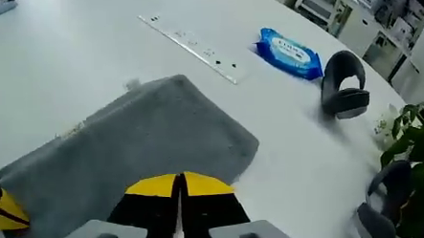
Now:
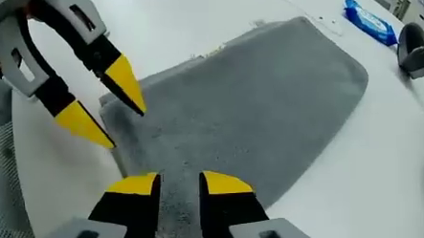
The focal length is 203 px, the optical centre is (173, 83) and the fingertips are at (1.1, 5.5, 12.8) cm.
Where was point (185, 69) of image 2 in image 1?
[44, 154]
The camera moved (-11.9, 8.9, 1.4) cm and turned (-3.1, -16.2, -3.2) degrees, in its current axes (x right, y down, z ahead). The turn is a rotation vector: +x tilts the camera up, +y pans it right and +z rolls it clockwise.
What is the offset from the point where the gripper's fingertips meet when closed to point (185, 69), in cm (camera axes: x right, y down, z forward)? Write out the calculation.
Match in image 1: (44, 154)
Lens distortion: too large to triangulate
Depth ≈ 25.3 cm
Right of the camera = (x - centre x) × depth / focal length = (185 - 173) × 25.3 / 203 = 1.5 cm
Down from the camera = (y - centre y) × depth / focal length = (69 - 83) × 25.3 / 203 = -1.7 cm
From the fingertips = (right, down, depth) - fingertips = (1.5, -1.7, 25.3) - (1.1, 5.5, 12.8) = (0.4, -7.2, 12.5) cm
Between the fingers? no
